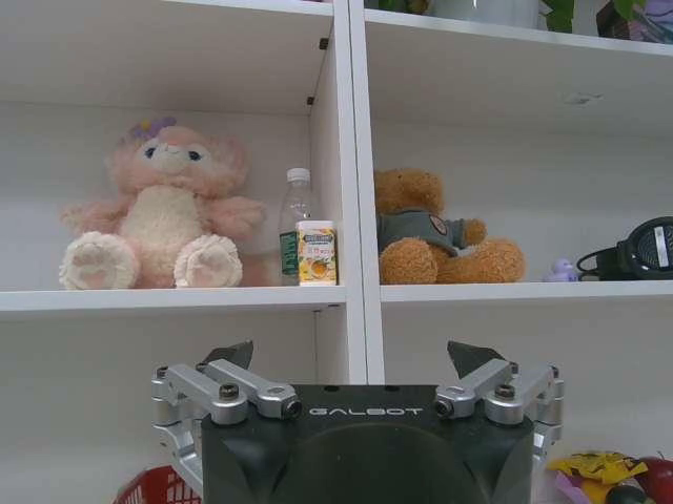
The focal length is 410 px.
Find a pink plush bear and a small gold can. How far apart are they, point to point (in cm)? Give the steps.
Pink plush bear: pixel (166, 233), depth ~ 50.3 cm
Small gold can: pixel (317, 236), depth ~ 47.7 cm
Gap in the image plane ~ 18.6 cm
Depth gap = 50.3 - 47.7 = 2.6 cm
Total distance = sqrt(gap in the image plane**2 + depth gap**2) = sqrt(18.6**2 + 2.6**2) = 18.8 cm
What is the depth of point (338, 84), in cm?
48.1
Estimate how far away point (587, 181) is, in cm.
81.9
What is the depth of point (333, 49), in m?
0.499
